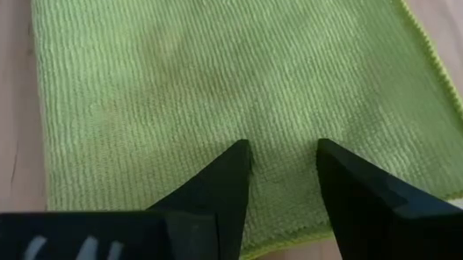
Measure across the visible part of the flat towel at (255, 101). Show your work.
Real span ≈ 16.7 cm
Edge pixels: (42, 101), (459, 101)
Span in the image = 459 - 42 = 417 px
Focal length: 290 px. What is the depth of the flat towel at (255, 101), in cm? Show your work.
Distance from the camera = focal length * real span / span in the image = 290 * 16.7 / 417 = 11.6 cm
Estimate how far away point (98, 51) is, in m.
0.119
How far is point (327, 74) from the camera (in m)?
0.118
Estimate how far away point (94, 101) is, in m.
0.113
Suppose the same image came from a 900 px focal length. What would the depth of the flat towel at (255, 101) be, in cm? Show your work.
Distance from the camera = focal length * real span / span in the image = 900 * 16.7 / 417 = 36.0 cm
